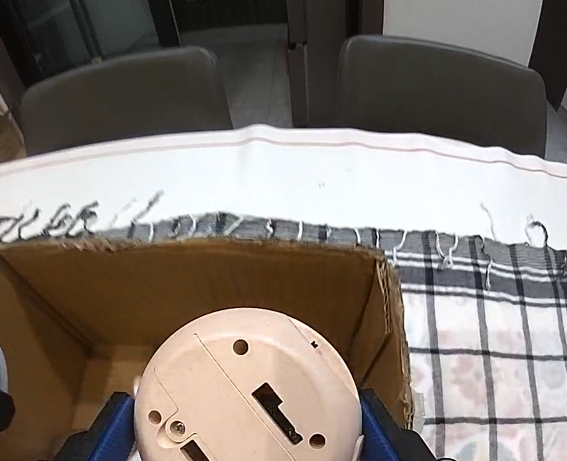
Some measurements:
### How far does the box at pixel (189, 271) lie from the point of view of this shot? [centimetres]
18.3cm

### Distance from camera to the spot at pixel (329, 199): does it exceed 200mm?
Yes

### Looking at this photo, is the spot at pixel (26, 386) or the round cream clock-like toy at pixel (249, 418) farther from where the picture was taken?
The spot at pixel (26, 386)

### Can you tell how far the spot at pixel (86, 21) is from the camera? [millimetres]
1130mm

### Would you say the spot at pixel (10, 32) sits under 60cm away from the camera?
No

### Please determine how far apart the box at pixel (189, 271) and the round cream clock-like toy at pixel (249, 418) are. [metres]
0.108m

